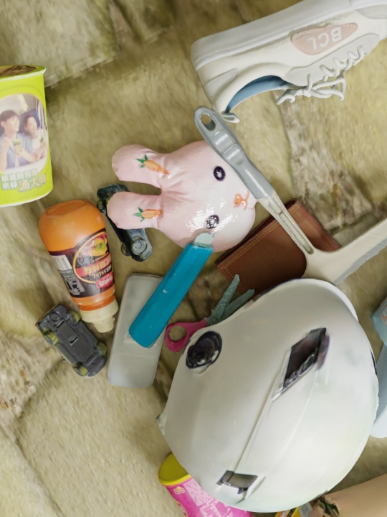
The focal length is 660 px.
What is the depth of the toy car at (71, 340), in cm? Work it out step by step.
Opposite edges: (48, 311), (101, 370)
Actual size across the line of sight: about 8.8 cm
Size in pixels = sqrt((101 - 48)^2 + (370 - 311)^2) = 79 px
Depth = focal length * actual size / size in pixels = 660 * 8.8 / 79 = 73.5 cm
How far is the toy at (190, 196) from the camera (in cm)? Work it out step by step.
Opposite edges: (107, 201), (256, 200)
Actual size across the line of sight: about 15.5 cm
Size in pixels = sqrt((256 - 107)^2 + (201 - 200)^2) = 149 px
Depth = focal length * actual size / size in pixels = 660 * 15.5 / 149 = 68.7 cm
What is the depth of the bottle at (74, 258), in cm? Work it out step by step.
Opposite edges: (51, 206), (113, 327)
Actual size across the line of sight: about 14.6 cm
Size in pixels = sqrt((113 - 51)^2 + (327 - 206)^2) = 136 px
Depth = focal length * actual size / size in pixels = 660 * 14.6 / 136 = 70.9 cm
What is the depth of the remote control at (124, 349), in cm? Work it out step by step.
Opposite edges: (152, 274), (127, 387)
Actual size across the line of sight: about 13.1 cm
Size in pixels = sqrt((152 - 127)^2 + (387 - 274)^2) = 116 px
Depth = focal length * actual size / size in pixels = 660 * 13.1 / 116 = 74.5 cm
